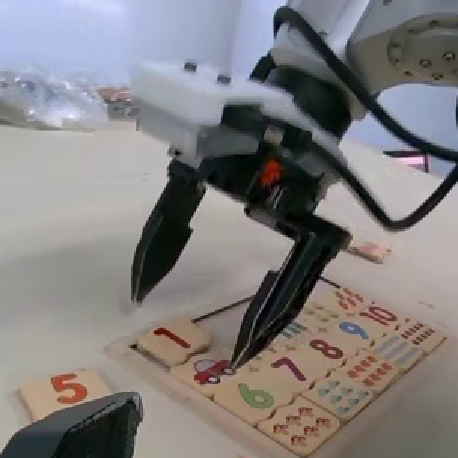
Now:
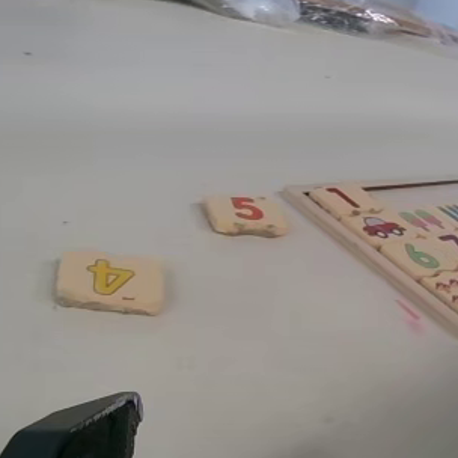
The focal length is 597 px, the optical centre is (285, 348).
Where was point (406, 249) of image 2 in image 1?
[239, 391]
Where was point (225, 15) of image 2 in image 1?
[29, 128]
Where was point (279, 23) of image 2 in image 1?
[89, 127]
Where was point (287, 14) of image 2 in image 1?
[94, 118]
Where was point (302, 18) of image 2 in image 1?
[114, 117]
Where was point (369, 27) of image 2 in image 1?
hidden
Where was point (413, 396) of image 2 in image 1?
out of view
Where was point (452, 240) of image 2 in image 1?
[285, 364]
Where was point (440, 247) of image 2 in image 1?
[274, 377]
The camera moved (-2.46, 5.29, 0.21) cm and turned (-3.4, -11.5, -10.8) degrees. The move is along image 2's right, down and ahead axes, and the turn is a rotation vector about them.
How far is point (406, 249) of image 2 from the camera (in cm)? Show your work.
Match in image 1: (239, 391)
Lens distortion: small
Without the rotation = (239, 391) rotated by (3.4, 11.5, 10.8) degrees = (355, 358)
Shift in y = 358 - 249 = 109 px
Pixels from centre = 358 - 348 = 10 px
Depth = (focal length * move down - pixels from centre * move ahead) / shift = (597 * 5.29 - 10 * 0.21) / 109 = (3158.13 - 2.1) / 109 = 3156.03 / 109 = 29.0 cm
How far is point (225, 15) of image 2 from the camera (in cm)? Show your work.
Match in image 1: (29, 128)
Lens distortion: small
Without the rotation = (29, 128) rotated by (3.4, 11.5, 10.8) degrees = (202, 68)
Shift in y = 68 - 15 = 53 px
Pixels from centre = 68 - 348 = -280 px
Depth = (focal length * move down - pixels from centre * move ahead) / shift = (597 * 5.29 - (-280) * 0.21) / 53 = (3158.13 - (-58.8)) / 53 = 3216.93 / 53 = 60.7 cm
